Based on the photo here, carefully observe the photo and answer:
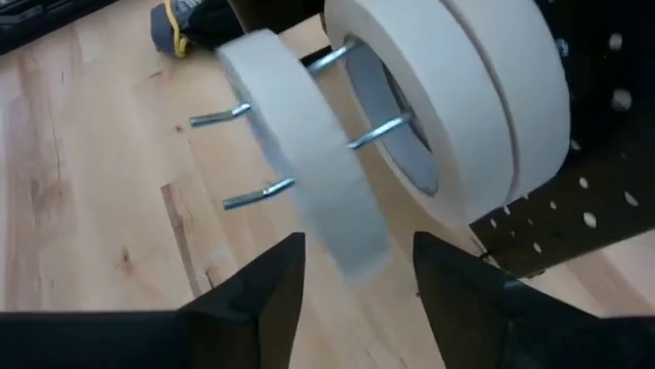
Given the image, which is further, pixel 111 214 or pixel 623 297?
pixel 111 214

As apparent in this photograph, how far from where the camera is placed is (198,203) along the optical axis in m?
0.321

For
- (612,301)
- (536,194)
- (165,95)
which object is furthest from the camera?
(165,95)

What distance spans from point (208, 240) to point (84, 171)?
17.6 centimetres

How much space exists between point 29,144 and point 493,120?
0.494 m

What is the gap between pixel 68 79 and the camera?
419 mm

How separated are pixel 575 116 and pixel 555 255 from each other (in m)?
0.089

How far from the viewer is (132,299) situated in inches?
11.50

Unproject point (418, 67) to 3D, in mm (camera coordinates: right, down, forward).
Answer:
(25, -33, 91)

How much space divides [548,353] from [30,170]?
48.9 centimetres

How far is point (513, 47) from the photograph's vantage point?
9.0 centimetres

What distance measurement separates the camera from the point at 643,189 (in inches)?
4.35

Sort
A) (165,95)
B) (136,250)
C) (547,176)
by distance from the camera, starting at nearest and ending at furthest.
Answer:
(547,176) → (136,250) → (165,95)

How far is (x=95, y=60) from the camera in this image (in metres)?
0.424

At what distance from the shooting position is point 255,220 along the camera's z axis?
0.304 meters

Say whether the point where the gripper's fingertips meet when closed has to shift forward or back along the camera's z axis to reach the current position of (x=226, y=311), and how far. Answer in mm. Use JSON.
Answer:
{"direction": "back", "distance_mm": 53}

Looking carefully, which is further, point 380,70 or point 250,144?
point 250,144

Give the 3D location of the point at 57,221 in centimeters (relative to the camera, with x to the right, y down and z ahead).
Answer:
(-27.9, 3.6, 33.6)

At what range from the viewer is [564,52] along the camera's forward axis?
0.355 feet

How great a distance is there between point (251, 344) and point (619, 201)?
139 mm

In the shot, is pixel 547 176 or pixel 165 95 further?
pixel 165 95

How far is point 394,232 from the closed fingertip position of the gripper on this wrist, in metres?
0.180

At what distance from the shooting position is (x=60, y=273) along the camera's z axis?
31.2cm

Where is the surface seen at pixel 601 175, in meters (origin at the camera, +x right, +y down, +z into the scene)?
(0.102, -0.004, 0.122)

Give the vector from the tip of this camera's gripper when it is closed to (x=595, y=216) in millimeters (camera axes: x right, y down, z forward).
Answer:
(99, -6, 25)

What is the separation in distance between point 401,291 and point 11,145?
47.0 centimetres

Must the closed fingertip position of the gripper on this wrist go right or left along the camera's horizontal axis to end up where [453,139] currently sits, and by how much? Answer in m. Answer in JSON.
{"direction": "right", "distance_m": 0.026}
